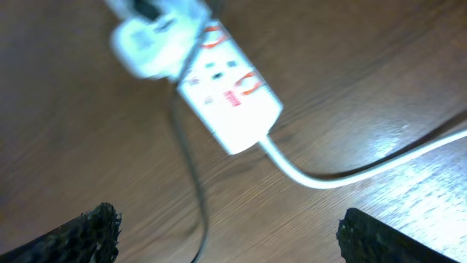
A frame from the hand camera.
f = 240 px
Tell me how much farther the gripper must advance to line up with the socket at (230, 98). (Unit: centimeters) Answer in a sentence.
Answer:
The fingertips would draw level with the socket at (230, 98) after a forward move of 14.8cm.
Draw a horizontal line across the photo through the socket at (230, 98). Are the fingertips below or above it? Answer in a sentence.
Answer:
The fingertips appear below the socket at (230, 98) in the photo.
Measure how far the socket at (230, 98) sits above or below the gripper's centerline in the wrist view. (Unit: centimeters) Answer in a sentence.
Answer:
The TCP, moving up or down in the tool frame to center on the socket at (230, 98), needs to go 0.4cm up.
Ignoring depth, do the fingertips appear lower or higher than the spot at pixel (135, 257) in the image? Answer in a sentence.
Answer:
In the image, the fingertips appear higher than the spot at pixel (135, 257).
